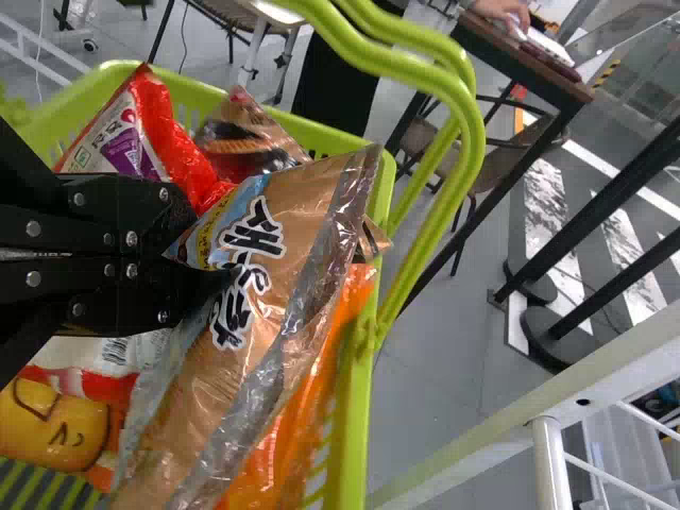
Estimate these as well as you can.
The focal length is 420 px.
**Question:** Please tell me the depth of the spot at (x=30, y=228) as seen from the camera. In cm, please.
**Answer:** 9.6cm

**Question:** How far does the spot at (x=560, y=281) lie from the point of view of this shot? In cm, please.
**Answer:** 231.5cm

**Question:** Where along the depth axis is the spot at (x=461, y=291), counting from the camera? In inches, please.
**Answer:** 73.9in

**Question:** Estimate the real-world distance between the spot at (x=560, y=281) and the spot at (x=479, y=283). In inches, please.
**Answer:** 25.8in

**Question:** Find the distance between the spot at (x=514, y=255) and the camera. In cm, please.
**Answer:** 227.6cm

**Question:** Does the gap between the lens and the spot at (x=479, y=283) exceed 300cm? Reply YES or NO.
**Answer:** NO

